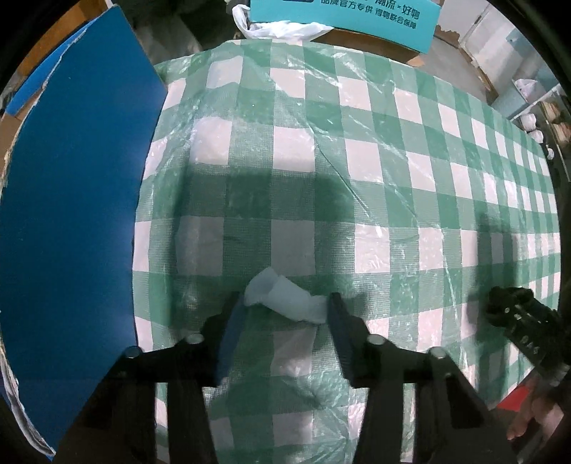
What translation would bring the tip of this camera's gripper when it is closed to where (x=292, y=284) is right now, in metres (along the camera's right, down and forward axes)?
(0.005, -0.008, 0.003)

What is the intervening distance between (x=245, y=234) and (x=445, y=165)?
7.66 inches

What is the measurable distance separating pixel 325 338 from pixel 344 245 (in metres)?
0.06

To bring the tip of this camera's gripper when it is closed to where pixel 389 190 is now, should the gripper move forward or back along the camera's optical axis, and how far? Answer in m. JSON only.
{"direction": "forward", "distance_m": 0.022}

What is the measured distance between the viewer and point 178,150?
0.425 feet

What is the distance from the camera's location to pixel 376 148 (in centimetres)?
15.4

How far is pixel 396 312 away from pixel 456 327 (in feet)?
0.26

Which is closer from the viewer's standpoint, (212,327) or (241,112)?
(212,327)

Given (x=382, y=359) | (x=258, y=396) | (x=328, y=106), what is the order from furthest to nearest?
(x=328, y=106), (x=258, y=396), (x=382, y=359)

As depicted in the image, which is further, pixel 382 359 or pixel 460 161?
pixel 460 161

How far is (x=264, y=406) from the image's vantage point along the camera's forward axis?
4.68 inches

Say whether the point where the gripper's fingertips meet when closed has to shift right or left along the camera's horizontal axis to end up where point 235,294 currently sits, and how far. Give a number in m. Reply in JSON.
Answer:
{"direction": "left", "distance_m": 0.025}

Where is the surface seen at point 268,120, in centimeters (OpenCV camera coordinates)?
(-1.1, -8.7, 14.1)

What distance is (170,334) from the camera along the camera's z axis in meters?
0.12

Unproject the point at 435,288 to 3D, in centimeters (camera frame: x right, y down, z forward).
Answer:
(12.7, 4.1, 14.9)

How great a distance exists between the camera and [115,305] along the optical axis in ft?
0.35

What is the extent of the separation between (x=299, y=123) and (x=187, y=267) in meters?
0.13

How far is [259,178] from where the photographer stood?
0.448 ft

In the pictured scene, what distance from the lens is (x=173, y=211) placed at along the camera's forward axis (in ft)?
0.41

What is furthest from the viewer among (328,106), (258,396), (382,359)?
(328,106)

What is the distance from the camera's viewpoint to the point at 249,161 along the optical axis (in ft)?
0.45

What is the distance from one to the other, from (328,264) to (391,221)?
0.06 m

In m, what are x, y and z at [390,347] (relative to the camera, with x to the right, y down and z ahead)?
(0.040, 0.041, 0.069)

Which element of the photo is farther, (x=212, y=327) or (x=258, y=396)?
(x=258, y=396)

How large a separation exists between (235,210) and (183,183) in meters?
0.04

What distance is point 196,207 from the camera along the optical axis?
124 millimetres

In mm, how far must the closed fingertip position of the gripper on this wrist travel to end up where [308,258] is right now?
30
